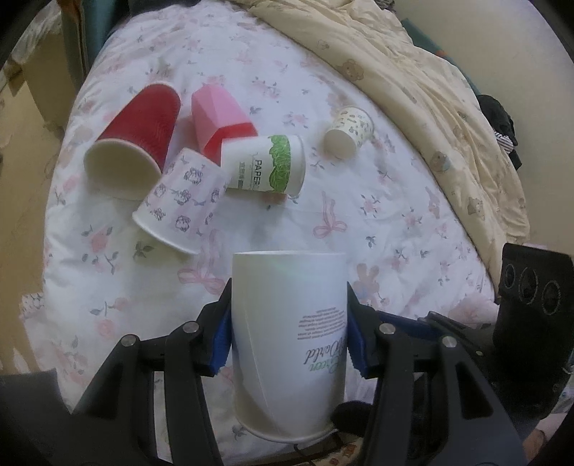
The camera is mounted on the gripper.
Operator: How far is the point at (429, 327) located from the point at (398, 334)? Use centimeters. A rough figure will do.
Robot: I get 10 centimeters.
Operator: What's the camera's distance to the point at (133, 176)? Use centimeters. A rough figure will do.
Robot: About 16 centimeters from the camera.
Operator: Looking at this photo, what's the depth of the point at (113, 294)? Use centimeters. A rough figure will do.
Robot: About 15 centimeters.
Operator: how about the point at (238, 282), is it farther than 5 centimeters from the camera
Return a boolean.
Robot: True
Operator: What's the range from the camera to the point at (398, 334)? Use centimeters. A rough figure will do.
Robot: Close to 7 centimeters.
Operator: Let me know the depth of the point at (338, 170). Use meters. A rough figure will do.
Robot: About 0.32 meters.
